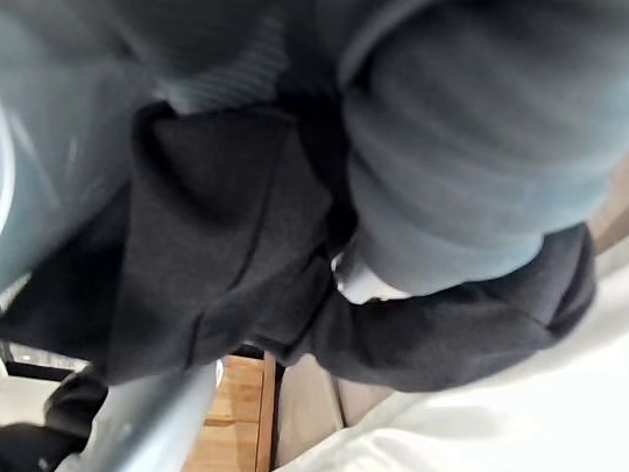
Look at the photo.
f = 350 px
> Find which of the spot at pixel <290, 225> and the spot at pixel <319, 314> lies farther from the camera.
The spot at pixel <319, 314>.
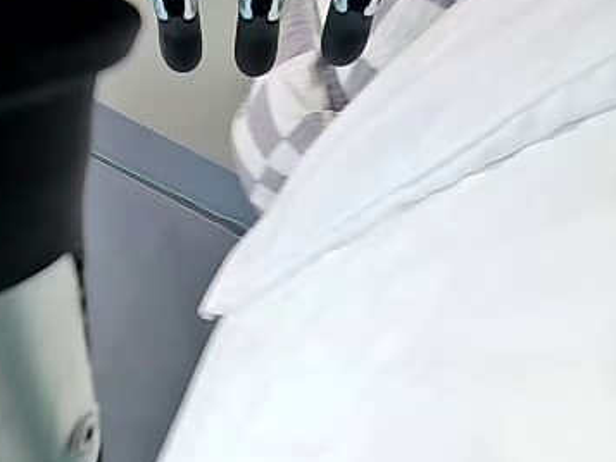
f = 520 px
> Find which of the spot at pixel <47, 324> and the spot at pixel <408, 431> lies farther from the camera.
The spot at pixel <408, 431>.
